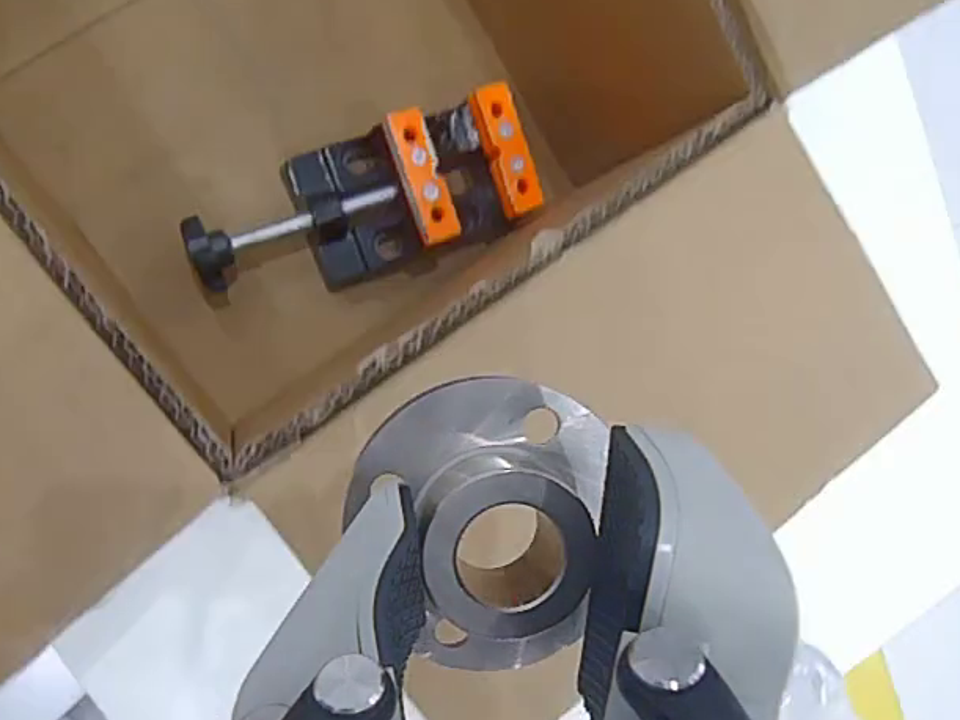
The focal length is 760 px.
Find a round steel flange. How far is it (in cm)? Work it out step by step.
Location: (472, 445)
Endpoints: (454, 667), (487, 378)
Apparent size = √((487 − 454)² + (667 − 378)²) = 291 px
Physical size ≈ 4.6 cm
Distance = focal length × physical size / apparent size = 760 × 4.6 / 291 = 12.0 cm
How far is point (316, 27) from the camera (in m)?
0.365
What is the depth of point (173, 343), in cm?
35.7
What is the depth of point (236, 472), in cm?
22.6
